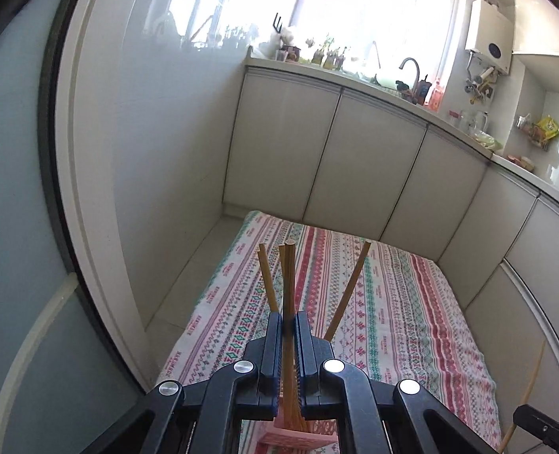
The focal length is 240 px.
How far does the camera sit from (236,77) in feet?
2.68

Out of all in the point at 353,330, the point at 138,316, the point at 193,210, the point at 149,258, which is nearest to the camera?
the point at 138,316

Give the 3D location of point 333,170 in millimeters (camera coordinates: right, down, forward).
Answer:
(233, -253, 1037)

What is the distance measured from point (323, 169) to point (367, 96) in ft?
1.25

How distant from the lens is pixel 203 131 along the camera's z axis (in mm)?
731

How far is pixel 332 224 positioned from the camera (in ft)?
3.82

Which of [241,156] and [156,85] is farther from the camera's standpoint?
[241,156]

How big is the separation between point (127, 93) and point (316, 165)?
2.726ft

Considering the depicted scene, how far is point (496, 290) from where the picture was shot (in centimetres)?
66.9

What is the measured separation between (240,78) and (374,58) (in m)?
0.97

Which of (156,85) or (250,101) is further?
(250,101)

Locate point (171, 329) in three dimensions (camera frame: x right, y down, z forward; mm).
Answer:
(-332, 302, 641)

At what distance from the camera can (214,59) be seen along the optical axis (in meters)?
0.59

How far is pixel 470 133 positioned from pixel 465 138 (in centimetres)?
46.2

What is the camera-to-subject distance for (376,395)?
0.06 m

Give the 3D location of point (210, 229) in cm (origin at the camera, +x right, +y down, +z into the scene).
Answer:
(-31.8, 0.6, 109.0)

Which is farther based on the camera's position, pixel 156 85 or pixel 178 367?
pixel 156 85

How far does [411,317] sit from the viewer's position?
17.16 inches

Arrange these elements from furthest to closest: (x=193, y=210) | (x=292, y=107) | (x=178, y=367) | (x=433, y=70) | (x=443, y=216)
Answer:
(x=433, y=70), (x=443, y=216), (x=292, y=107), (x=193, y=210), (x=178, y=367)

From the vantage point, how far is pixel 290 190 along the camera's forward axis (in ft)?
3.66

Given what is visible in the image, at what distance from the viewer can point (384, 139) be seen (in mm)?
932

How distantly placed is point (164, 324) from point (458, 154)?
1378 mm

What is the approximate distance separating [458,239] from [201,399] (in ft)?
4.47
